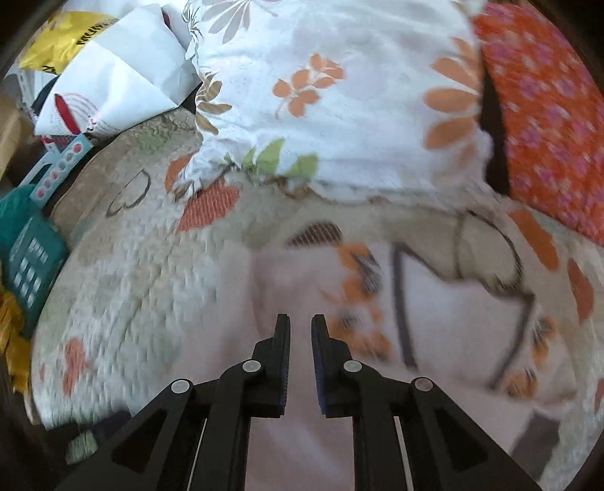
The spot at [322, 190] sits 254 mm from the camera.
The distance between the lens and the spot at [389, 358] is 160 mm.
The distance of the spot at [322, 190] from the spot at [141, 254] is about 247 mm.
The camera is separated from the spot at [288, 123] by 221 mm.
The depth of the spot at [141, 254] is 257 mm.
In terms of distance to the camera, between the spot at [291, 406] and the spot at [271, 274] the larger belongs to the spot at [271, 274].
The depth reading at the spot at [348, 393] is 68 mm.
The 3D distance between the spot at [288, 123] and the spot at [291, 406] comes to 272 mm.
